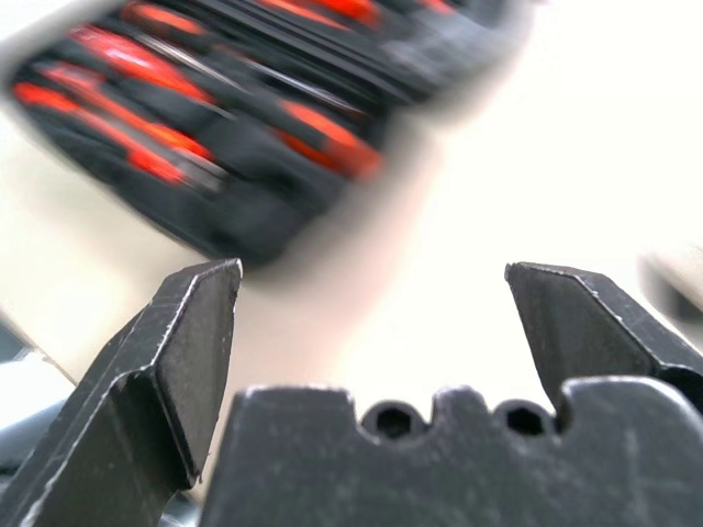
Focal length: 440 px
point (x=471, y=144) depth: 10.0 in
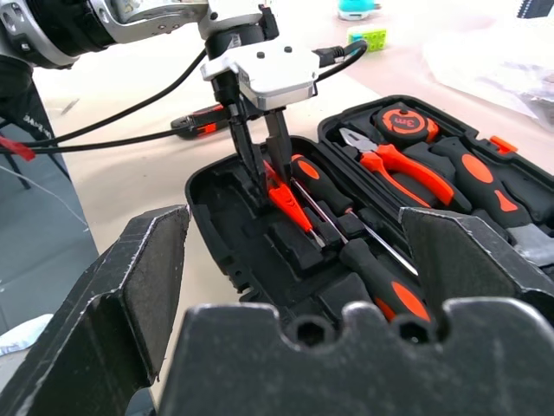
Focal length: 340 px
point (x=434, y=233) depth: 3.3 in
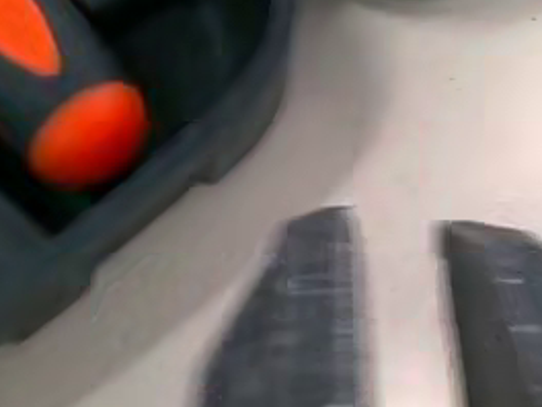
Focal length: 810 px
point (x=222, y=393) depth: 3.1 in
